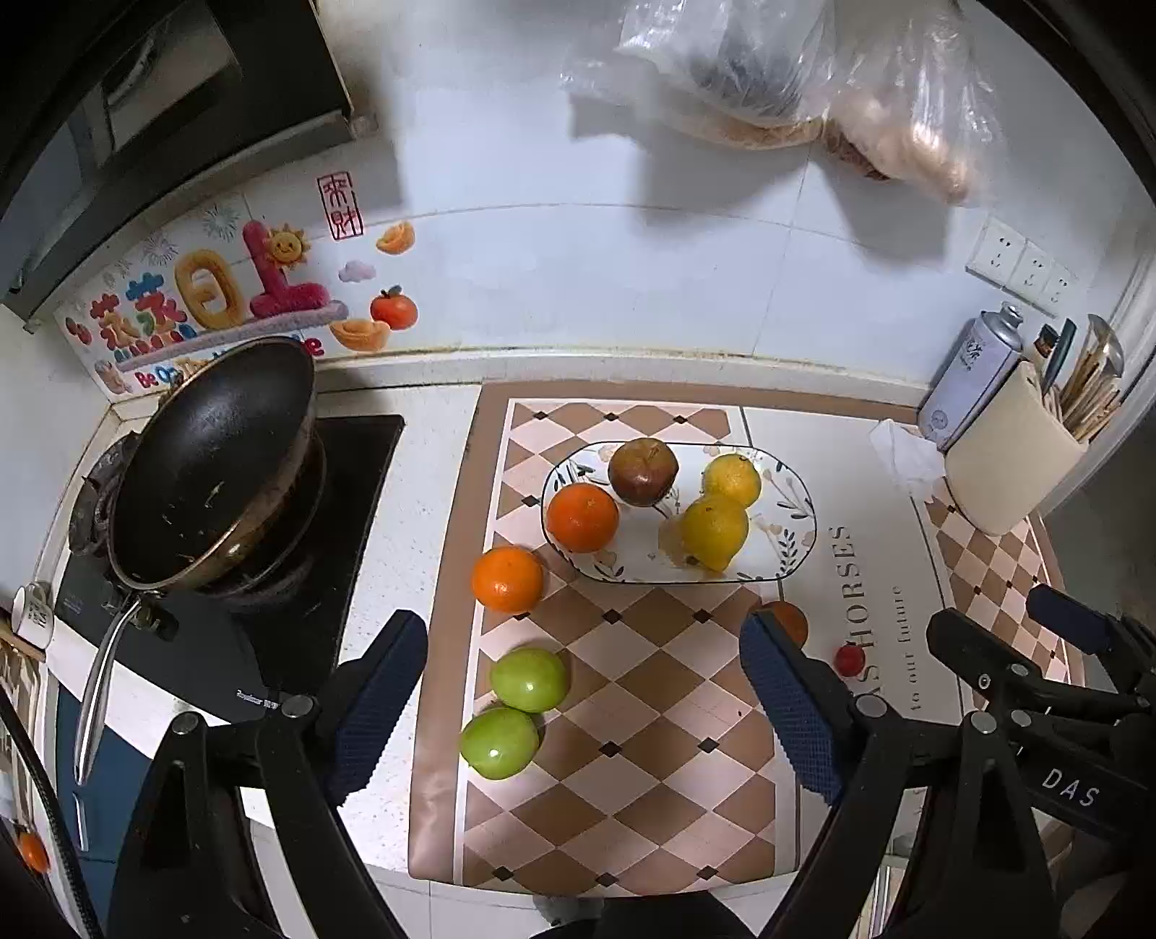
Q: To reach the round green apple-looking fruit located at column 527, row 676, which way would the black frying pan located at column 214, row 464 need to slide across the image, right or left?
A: right
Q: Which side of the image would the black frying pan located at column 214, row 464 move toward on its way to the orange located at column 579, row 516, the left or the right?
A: right
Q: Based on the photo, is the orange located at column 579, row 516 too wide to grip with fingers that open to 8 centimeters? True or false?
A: false
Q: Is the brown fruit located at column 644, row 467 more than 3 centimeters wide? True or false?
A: true
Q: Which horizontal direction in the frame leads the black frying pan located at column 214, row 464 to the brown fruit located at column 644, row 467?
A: right
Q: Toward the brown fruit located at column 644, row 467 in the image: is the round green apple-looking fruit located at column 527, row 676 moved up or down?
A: up
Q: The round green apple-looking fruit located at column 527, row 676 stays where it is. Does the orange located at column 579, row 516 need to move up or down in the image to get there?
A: down
